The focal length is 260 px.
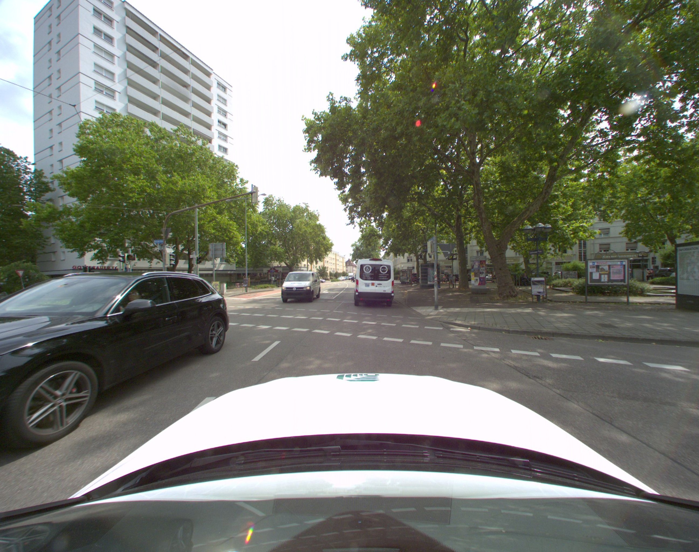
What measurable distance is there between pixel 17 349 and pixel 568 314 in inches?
495

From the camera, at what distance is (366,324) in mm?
8547

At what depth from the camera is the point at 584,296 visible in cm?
1415

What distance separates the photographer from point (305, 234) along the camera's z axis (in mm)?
50762

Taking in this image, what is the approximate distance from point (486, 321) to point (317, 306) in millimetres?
7874

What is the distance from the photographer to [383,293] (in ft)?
41.9

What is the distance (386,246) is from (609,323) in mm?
34298

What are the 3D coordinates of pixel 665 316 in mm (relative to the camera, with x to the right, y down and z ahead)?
(9846, 1312, 8286)

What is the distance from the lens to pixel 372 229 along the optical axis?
114 ft

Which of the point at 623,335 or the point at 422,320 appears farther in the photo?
the point at 422,320

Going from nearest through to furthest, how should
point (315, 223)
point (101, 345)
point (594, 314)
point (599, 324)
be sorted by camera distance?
1. point (101, 345)
2. point (599, 324)
3. point (594, 314)
4. point (315, 223)

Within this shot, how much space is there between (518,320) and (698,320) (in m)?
4.60

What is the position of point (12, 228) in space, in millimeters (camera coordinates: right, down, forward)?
(-47668, -6308, 36407)

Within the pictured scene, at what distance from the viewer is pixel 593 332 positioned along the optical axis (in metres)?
6.68

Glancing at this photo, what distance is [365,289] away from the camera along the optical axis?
1275 centimetres

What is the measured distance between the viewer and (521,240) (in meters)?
26.6

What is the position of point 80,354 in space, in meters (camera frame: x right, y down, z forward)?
(-2.90, 0.84, 2.77)

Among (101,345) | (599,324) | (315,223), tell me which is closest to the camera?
(101,345)

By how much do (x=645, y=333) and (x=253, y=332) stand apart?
998 centimetres

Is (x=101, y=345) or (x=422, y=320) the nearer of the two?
(x=101, y=345)

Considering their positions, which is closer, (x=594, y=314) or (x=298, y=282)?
(x=594, y=314)

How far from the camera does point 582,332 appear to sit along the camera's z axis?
6724 mm

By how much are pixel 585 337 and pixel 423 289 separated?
2045 cm
